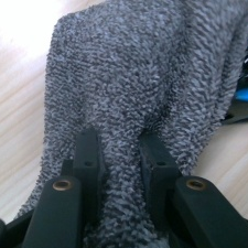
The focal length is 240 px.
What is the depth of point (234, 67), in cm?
11.4
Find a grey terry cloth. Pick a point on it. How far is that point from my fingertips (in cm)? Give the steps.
Where the fingertips would meet: at (112, 148), depth ≈ 11.4 cm
Grey terry cloth: at (144, 72), depth ≈ 9.8 cm
Ahead = object depth − fingertip depth = 9.8 − 11.4 = -1.6 cm
Right of the fingertips ≈ 1.2 cm
Down from the fingertips ≈ -3.2 cm
Distance = √(ahead² + right² + down²) = √((-1.6)² + 1.2² + (-3.2)²) = 3.8 cm
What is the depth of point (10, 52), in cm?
20.3
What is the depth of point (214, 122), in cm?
11.0
